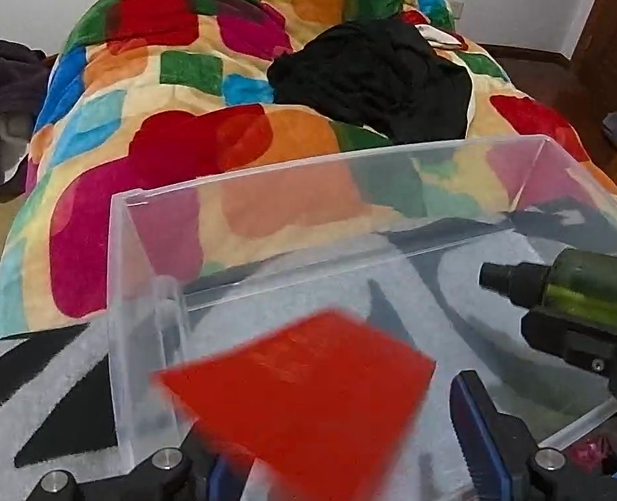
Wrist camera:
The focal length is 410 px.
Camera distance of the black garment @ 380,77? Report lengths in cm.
56.0
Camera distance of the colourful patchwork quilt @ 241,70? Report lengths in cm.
60.4
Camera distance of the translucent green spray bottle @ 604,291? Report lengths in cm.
13.8
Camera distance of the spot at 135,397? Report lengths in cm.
11.5
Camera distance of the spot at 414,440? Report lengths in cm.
17.1
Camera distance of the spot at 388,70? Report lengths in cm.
57.6
